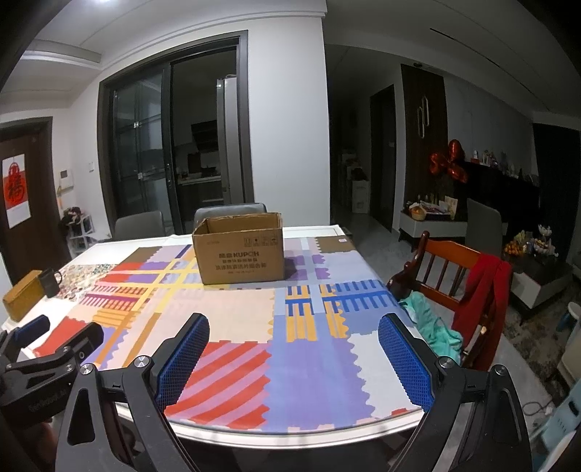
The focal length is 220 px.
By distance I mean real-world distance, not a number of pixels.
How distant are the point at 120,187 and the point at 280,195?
1632mm

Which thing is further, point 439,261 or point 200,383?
point 439,261

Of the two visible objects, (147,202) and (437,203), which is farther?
(437,203)

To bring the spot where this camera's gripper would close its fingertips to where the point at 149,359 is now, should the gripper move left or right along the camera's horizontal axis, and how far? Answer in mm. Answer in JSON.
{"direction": "left", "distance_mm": 58}

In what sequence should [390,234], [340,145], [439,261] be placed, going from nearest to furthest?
[439,261], [390,234], [340,145]

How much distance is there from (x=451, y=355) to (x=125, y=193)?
259.2 centimetres

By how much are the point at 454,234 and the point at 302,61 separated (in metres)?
2.48

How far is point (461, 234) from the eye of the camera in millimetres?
2247

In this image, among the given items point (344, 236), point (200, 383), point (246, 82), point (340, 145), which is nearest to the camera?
point (200, 383)

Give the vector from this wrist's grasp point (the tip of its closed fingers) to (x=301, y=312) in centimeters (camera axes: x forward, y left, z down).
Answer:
(34.7, -1.6, 10.0)

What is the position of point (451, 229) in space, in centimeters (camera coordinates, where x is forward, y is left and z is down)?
(221.5, -190.2, -24.7)

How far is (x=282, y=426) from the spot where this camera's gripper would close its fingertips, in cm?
23.4

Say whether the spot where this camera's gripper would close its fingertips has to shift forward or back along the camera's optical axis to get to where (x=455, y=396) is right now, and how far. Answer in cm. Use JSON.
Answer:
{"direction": "back", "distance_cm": 8.0}

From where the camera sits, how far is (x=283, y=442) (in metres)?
0.21

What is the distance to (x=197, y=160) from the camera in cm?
361.8

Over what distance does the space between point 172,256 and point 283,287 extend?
49.2 cm

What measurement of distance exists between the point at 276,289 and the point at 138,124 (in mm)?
2059

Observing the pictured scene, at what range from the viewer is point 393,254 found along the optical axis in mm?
2313

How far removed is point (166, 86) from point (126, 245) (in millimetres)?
1479

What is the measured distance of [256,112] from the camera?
1422mm

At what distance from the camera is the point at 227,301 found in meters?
0.52

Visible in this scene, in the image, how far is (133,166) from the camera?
5.272 feet

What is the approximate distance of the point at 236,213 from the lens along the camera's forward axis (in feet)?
3.39

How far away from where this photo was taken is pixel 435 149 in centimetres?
216.3

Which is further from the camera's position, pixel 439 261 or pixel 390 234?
pixel 390 234

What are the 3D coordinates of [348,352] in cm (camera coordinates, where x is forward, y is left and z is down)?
(36.4, -9.8, 18.4)

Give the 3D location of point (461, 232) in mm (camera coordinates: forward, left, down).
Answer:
(2234, -2106, -225)
